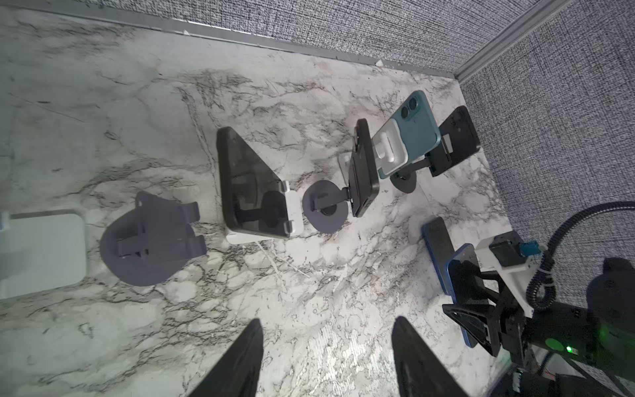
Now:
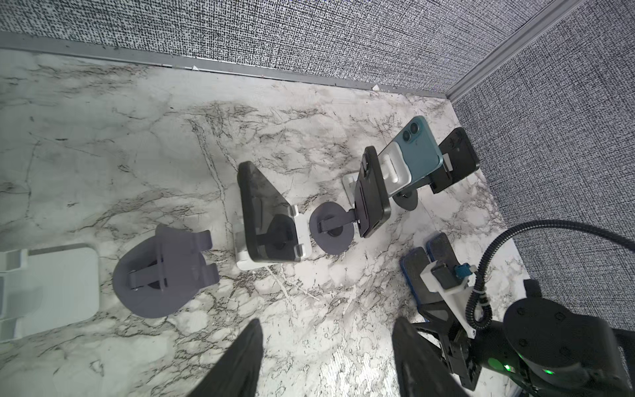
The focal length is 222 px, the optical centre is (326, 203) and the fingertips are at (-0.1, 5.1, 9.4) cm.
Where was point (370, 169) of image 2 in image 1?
[361, 143]
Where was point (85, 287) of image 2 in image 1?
[72, 253]
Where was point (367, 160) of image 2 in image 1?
[358, 133]
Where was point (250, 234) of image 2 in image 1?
[231, 205]
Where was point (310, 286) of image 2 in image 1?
[301, 263]
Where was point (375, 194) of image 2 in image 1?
[365, 170]
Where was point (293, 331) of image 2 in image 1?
[282, 306]
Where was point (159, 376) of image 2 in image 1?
[147, 341]
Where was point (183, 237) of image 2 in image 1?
[169, 208]
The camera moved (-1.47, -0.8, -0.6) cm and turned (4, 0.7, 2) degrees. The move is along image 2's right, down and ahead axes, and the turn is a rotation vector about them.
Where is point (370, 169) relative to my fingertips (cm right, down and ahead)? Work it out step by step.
Same point in image 1: (361, 143)
Lens distortion: small
With the camera's turn undone = (361, 143) rotated by (-4, -0.7, -2) degrees = (356, 158)
Disparity in x = 356 - 370 = -14 px
Pixels from centre = 356 - 326 = 30 px
Depth = (focal length * move right - pixels from centre * move ahead) / disparity = (222 * (-1.47) - 30 * (-0.6)) / (-14) = (-326.34 - (-18)) / (-14) = -308.34 / (-14) = 22.0 cm
Right of the camera ≈ 4.3 cm
Down from the camera ≈ -3.2 cm
Offset = (right, down, depth) - fingertips = (4.3, -3.2, 22.0) - (-0.1, 5.1, 9.4) = (4.4, -8.3, 12.6) cm
Between the fingers? no
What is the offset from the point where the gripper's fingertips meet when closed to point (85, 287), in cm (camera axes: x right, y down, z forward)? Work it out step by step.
Same point in image 1: (72, 253)
Lens distortion: small
With the camera's turn undone = (72, 253) rotated by (-4, -0.7, -2) degrees = (63, 280)
Disparity in x = 63 - 85 = -22 px
Pixels from centre = 63 - 326 = -263 px
Depth = (focal length * move right - pixels from centre * move ahead) / disparity = (222 * (-1.47) - (-263) * (-0.6)) / (-22) = (-326.34 - 157.8) / (-22) = -484.14 / (-22) = 22.0 cm
Right of the camera ≈ -23.9 cm
Down from the camera ≈ 7.7 cm
Offset = (right, down, depth) - fingertips = (-23.9, 7.7, 22.0) - (-0.1, 5.1, 9.4) = (-23.8, 2.6, 12.6) cm
Between the fingers? no
